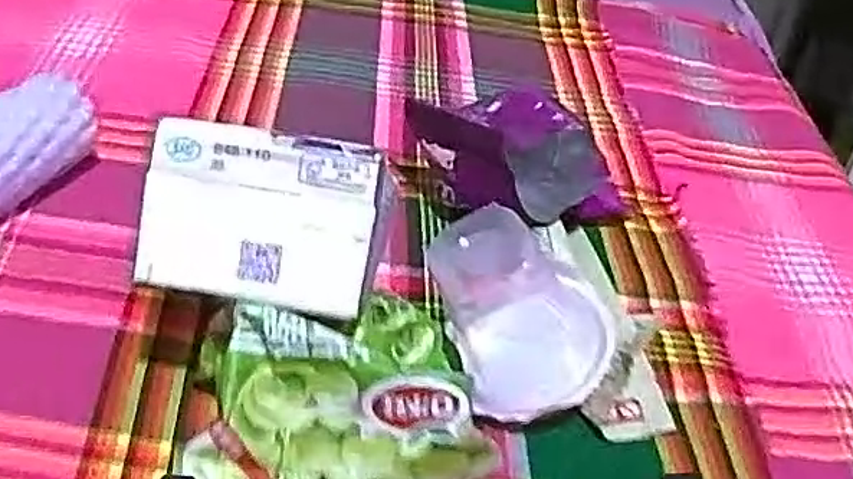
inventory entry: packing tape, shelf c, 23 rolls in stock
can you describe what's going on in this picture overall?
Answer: a few packages and bits of clear plastic are bunched together on a bright plaid cloth, mostly pink with green, yellow and orange stripes. there's a box with printing on it, a couple of colorful wrappers, and a pale textured thing poking in from the left. the picture is a bit blurry.
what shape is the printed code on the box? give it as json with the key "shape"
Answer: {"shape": "square"}
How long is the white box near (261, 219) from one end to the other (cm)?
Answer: 5.3 cm
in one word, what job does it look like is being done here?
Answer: tidying
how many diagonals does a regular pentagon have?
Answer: a regular pentagon has five diagonals.
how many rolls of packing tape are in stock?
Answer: 23 rolls
